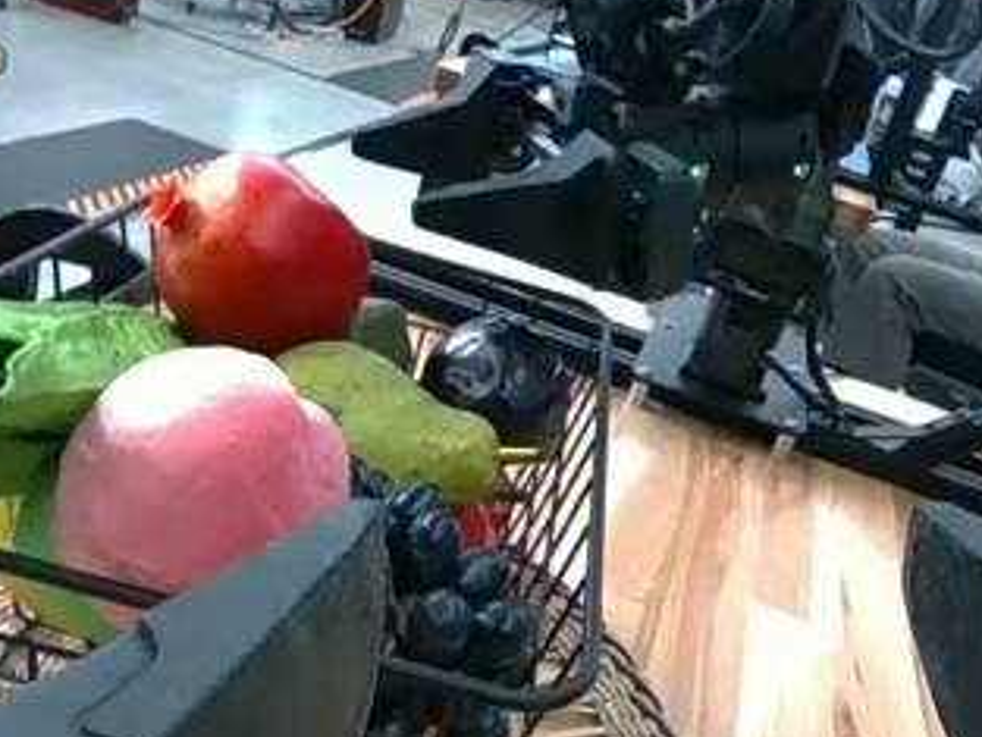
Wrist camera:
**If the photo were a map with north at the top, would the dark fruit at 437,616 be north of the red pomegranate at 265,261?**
no

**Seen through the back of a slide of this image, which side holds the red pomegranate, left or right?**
right

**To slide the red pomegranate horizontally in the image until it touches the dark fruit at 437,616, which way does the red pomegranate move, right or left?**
right

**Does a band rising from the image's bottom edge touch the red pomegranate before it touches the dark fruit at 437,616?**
no

